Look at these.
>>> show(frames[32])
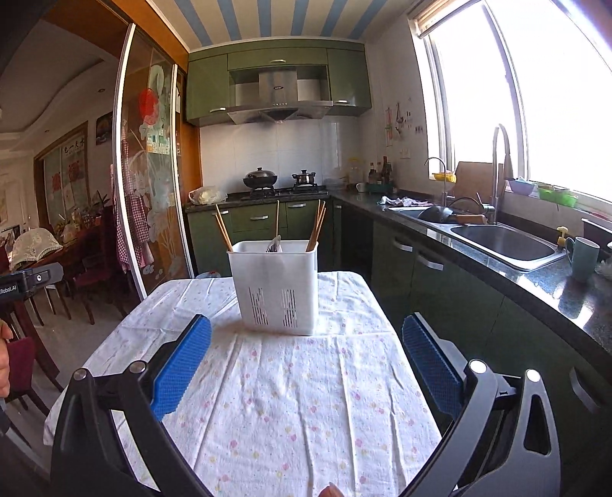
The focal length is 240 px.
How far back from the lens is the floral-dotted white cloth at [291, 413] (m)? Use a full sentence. The image puts the floral-dotted white cloth at [291, 413] at a depth of 0.25 m.
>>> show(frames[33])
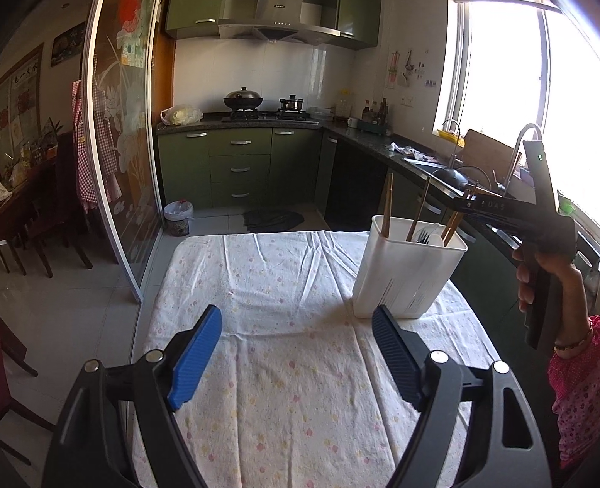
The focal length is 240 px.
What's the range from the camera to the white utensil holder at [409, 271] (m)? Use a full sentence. Seen from the camera, the white utensil holder at [409, 271] lies at a depth of 0.30 m.
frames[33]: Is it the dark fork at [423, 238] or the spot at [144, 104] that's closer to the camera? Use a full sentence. Out of the dark fork at [423, 238] and the spot at [144, 104], closest to the camera is the dark fork at [423, 238].
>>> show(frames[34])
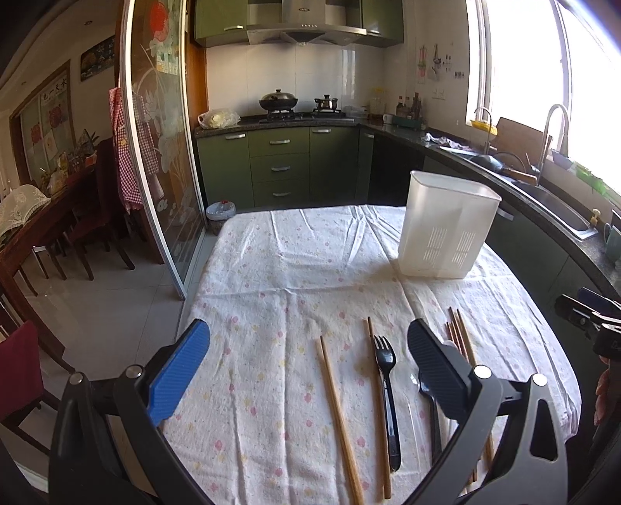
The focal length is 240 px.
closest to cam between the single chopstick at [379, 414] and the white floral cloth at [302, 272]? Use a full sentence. In this photo, of the single chopstick at [379, 414] and the white floral cloth at [302, 272], the one closer to the camera is the single chopstick.
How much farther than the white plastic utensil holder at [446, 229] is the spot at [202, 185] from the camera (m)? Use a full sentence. The depth gap between the white plastic utensil holder at [446, 229] and the farther spot at [202, 185] is 1.56 m.
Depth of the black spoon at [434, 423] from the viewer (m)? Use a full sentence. The distance between the camera and the black spoon at [434, 423] comes out to 0.18 m.
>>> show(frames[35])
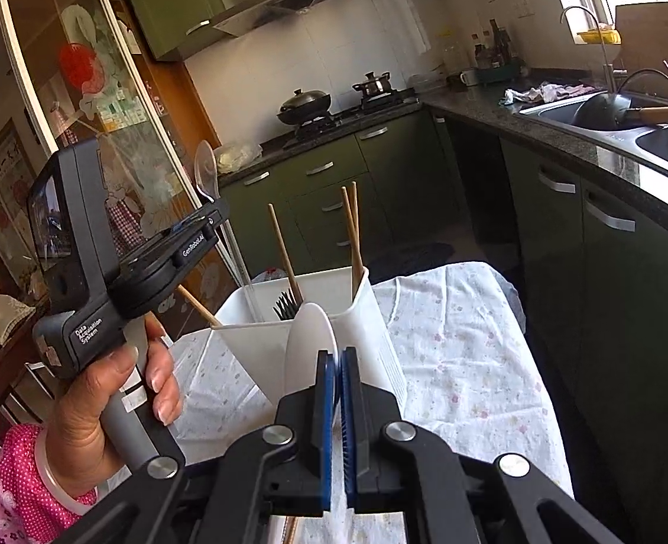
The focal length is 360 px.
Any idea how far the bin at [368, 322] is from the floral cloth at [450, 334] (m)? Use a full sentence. As the crow flies, the bin at [368, 322] to the floral cloth at [450, 334] is 0.18 m.
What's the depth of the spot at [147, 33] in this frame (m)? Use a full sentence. The spot at [147, 33] lies at roughly 1.59 m from the camera.
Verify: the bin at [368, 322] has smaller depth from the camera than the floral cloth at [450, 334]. yes
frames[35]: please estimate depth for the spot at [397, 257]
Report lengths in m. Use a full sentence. The spot at [397, 257] lies at roughly 2.06 m from the camera.
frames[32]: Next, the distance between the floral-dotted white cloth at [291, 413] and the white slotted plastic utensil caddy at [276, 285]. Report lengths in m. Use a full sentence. From the floral-dotted white cloth at [291, 413] to the white slotted plastic utensil caddy at [276, 285] it is 0.20 m.
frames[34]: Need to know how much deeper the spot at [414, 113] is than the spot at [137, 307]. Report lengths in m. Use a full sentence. The camera's distance to the spot at [414, 113] is greater than its distance to the spot at [137, 307] by 0.35 m.
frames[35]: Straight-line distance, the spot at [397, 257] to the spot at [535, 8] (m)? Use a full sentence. The distance separating the spot at [397, 257] and the spot at [535, 8] is roughly 1.52 m.
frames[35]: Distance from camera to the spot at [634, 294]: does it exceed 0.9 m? no
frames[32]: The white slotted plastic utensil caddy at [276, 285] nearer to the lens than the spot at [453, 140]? yes
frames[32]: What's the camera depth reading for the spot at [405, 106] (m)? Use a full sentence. Judging by eye, the spot at [405, 106] is 1.46 m from the camera.
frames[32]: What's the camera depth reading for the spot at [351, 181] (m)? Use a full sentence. From where the picture was taken, the spot at [351, 181] is about 2.42 m away.
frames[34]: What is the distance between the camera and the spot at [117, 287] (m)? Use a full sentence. The z-distance from the camera to the spot at [117, 287] is 1.31 m.
